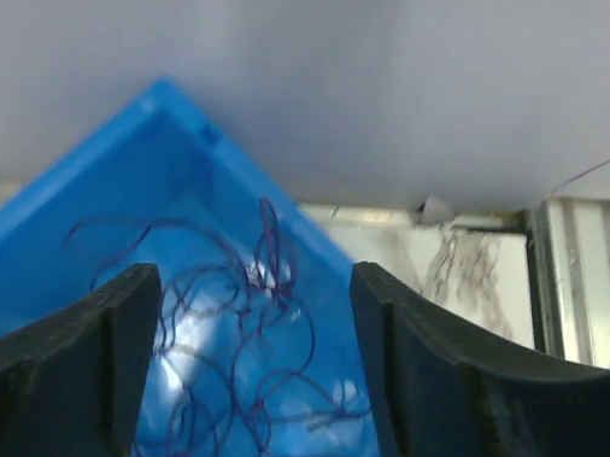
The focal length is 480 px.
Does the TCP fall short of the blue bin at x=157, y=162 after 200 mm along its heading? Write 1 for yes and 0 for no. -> 0
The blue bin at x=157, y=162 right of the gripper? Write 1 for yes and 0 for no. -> 0
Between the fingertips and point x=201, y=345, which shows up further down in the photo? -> point x=201, y=345
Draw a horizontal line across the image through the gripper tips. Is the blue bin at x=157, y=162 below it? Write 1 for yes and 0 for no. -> 0
